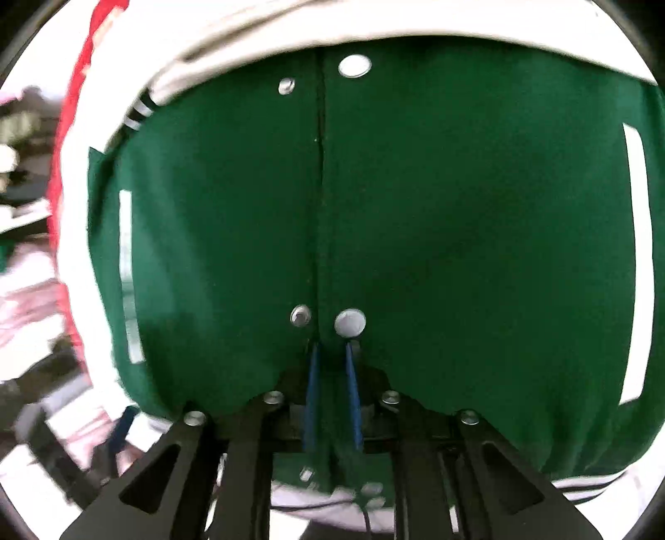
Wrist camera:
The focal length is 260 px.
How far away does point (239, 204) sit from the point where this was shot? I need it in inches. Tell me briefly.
About 4.6 in.
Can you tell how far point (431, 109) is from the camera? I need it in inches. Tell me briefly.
Roughly 3.5 in.
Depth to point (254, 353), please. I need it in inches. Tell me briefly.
Roughly 5.0 in from the viewpoint.
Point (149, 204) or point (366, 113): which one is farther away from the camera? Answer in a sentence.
Point (149, 204) lies farther out.
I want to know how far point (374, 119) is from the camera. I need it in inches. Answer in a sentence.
Its depth is about 3.8 in.
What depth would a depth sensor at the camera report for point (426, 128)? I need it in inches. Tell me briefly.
About 3.7 in.
